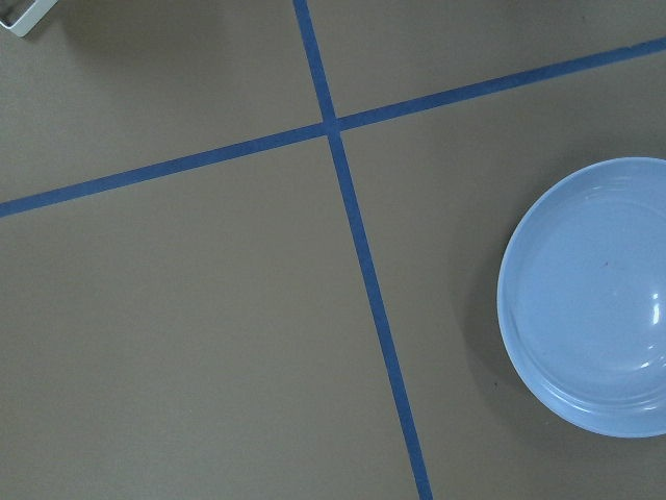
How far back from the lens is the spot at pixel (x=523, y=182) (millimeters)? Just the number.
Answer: 371
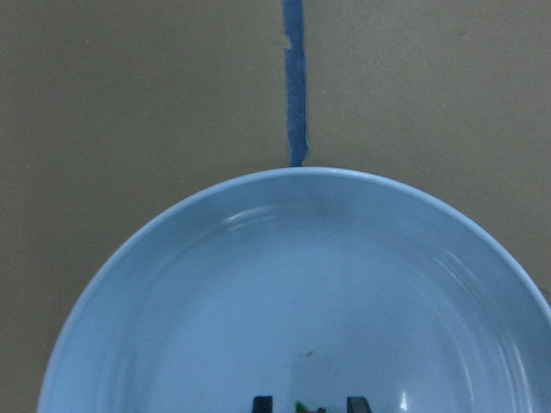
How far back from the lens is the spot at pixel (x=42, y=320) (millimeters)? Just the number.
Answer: 174
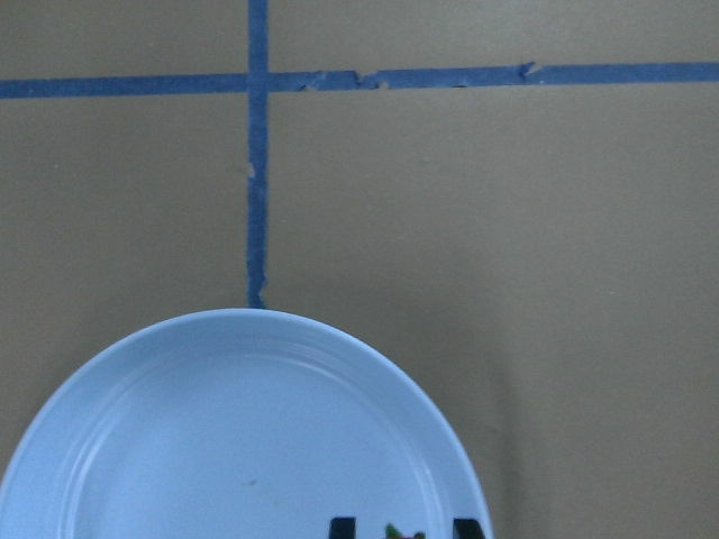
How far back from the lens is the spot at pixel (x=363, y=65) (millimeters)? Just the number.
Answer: 252
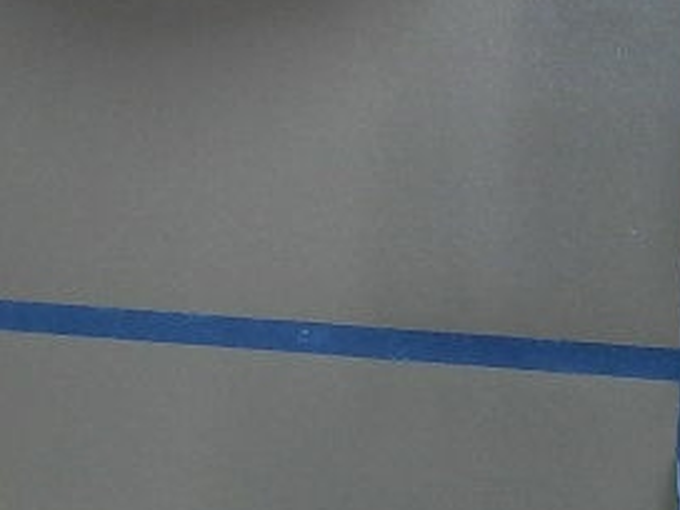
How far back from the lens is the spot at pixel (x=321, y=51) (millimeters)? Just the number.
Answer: 393
